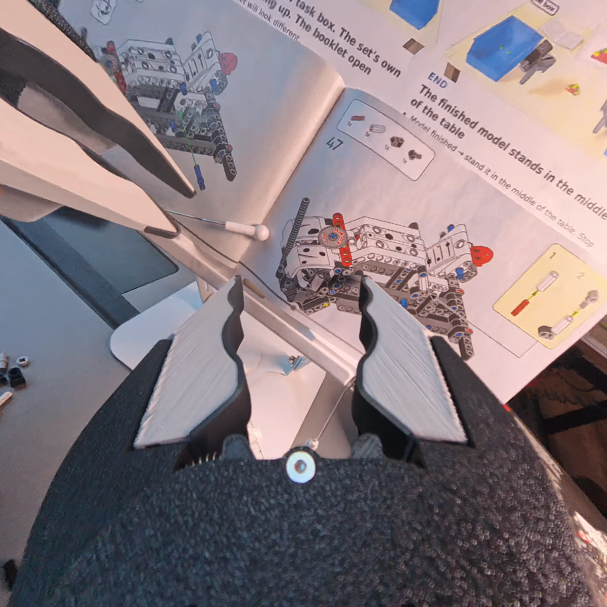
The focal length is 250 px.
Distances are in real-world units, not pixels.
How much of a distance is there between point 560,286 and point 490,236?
4.8 centimetres

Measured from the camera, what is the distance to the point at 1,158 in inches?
3.23

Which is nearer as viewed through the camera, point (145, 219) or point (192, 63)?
point (145, 219)

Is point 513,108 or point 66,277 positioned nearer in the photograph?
point 513,108

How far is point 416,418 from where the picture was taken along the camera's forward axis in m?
0.065

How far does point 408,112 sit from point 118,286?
1.120 feet

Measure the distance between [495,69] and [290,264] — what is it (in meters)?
0.146

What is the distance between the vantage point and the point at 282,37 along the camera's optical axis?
13.4cm

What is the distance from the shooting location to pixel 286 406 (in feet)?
0.995

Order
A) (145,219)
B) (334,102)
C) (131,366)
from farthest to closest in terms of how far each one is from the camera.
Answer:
(131,366) > (334,102) > (145,219)

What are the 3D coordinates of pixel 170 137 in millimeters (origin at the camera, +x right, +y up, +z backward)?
(-84, 105, -161)

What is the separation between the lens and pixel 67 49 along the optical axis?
108 mm

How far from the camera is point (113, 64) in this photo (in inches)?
6.40

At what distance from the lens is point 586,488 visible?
137.9 cm

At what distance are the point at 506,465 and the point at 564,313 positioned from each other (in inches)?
5.46

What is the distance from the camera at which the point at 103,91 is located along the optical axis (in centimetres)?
11.6

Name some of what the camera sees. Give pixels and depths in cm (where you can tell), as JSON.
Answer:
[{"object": "stand", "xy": [147, 333], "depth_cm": 28.6}, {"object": "instruction booklet", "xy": [295, 137], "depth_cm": 14.7}, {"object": "wire page holder", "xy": [249, 229]}, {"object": "larger printed sheet", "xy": [492, 148], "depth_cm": 13.6}]

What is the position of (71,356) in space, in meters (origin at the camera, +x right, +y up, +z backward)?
(-0.222, -0.051, -0.245)
